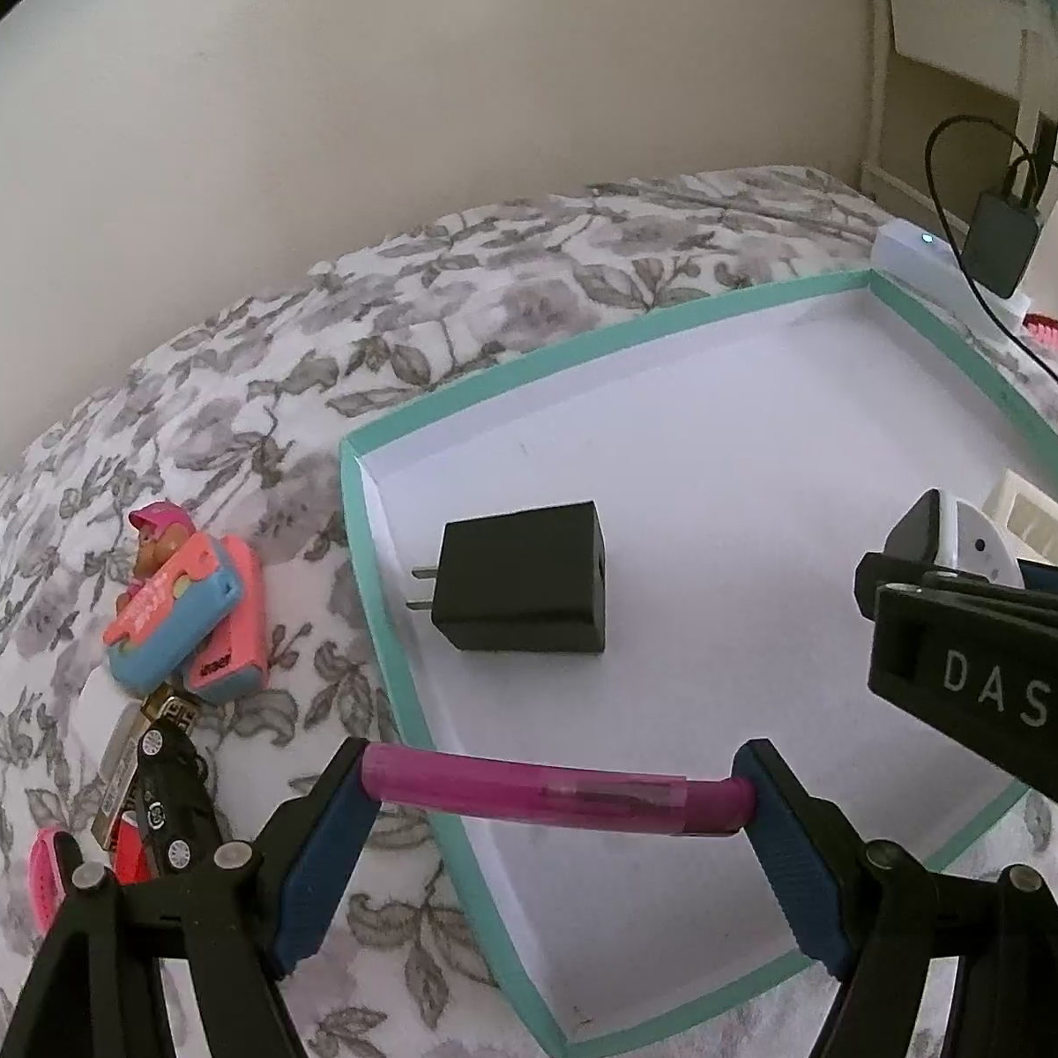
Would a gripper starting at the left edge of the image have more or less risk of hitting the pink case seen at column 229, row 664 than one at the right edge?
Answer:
more
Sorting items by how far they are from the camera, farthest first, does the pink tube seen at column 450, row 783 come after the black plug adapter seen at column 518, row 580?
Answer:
yes
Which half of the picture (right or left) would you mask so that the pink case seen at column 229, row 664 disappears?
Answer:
left
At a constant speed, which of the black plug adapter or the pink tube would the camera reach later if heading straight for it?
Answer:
the black plug adapter
